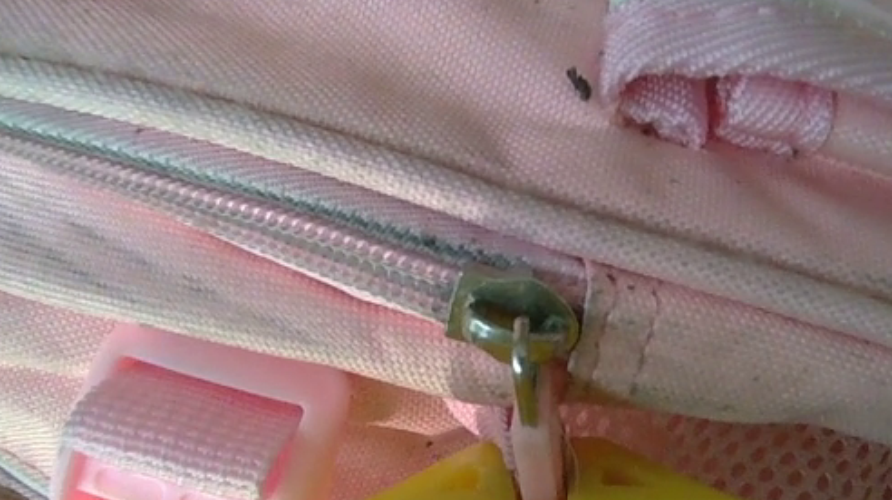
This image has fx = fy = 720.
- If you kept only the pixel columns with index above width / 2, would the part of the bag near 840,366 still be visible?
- Yes
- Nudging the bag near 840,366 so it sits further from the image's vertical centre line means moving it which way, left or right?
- Right
